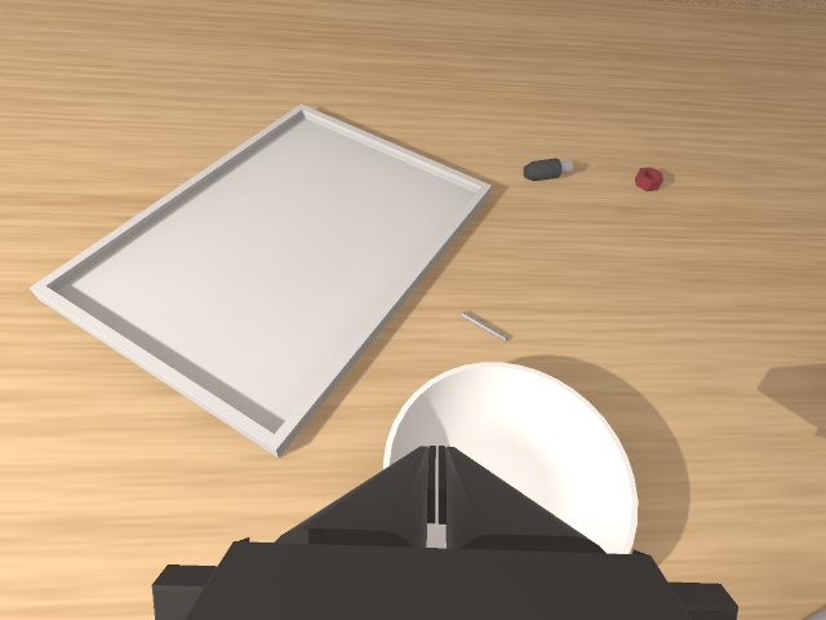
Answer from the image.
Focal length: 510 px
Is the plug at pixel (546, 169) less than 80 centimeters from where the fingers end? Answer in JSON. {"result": true}
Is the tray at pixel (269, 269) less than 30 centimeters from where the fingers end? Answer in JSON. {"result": true}
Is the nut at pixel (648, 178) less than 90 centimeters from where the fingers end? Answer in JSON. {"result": true}
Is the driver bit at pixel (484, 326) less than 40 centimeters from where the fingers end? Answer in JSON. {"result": true}
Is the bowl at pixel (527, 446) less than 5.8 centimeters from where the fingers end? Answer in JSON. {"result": false}
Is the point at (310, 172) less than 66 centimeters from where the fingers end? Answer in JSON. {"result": true}
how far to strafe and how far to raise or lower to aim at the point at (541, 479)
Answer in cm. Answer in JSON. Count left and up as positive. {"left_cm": -5.5, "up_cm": -6.5}
